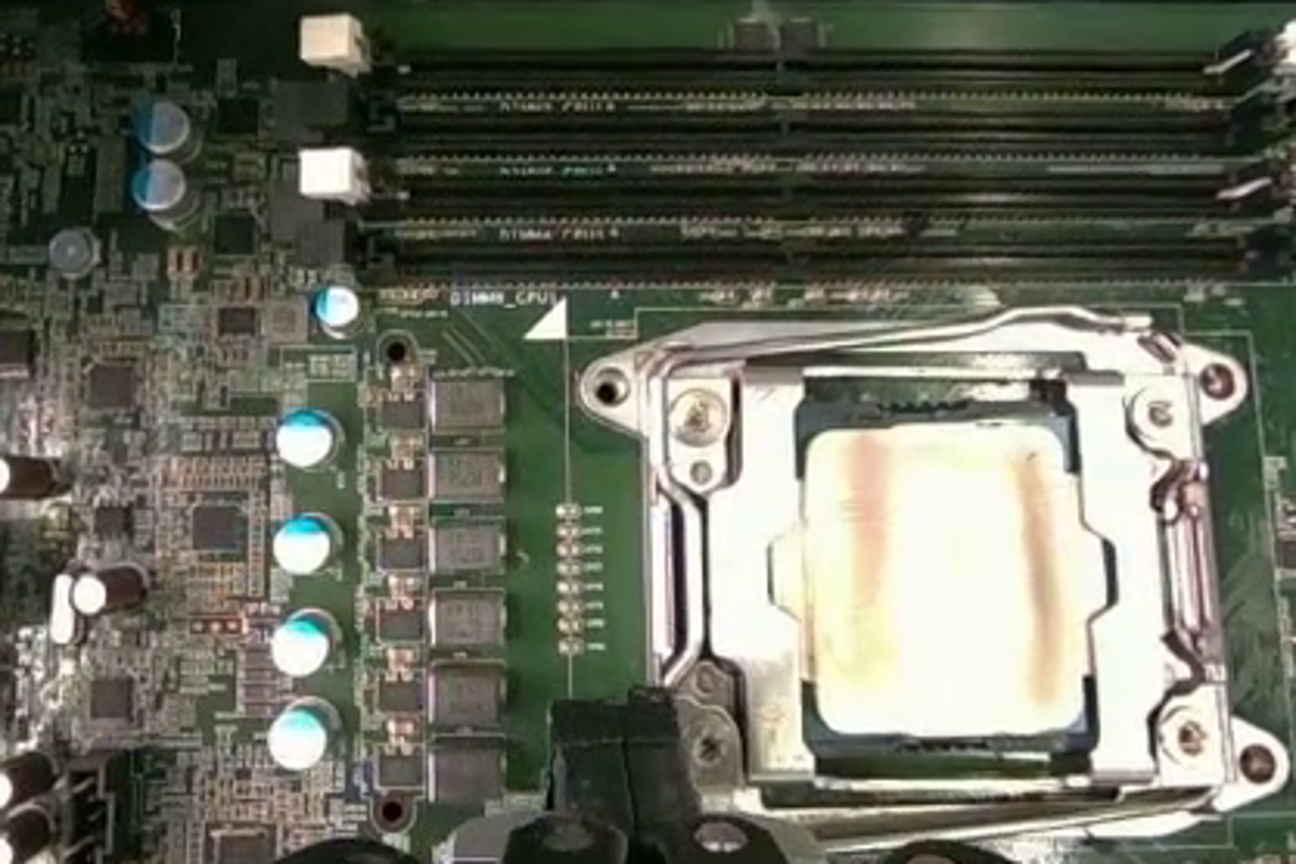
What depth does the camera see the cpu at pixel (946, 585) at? 175 mm
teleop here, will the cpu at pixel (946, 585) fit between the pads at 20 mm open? no
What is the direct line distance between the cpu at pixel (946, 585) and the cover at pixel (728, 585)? 31 mm
